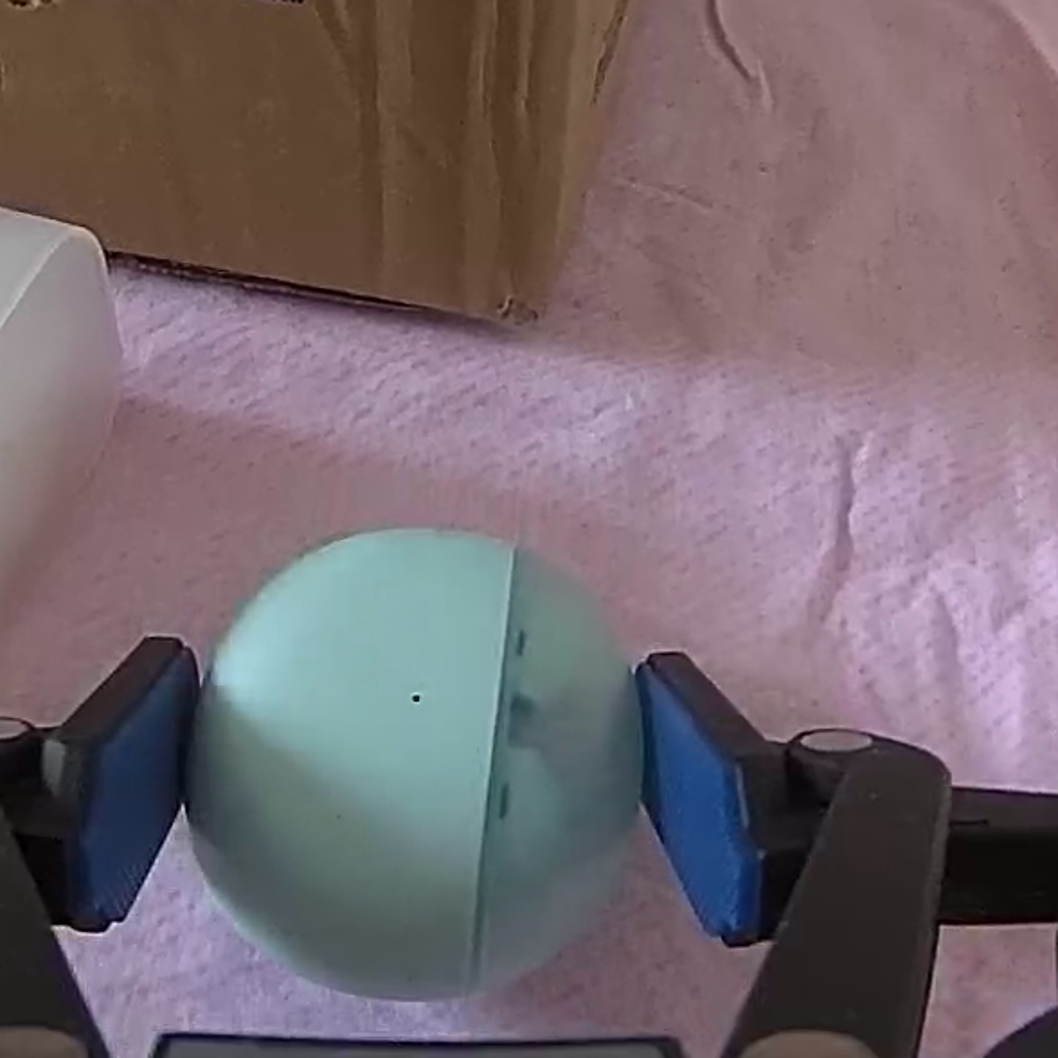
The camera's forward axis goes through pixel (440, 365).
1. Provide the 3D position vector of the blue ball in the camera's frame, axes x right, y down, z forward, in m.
(0.000, 0.032, 0.114)
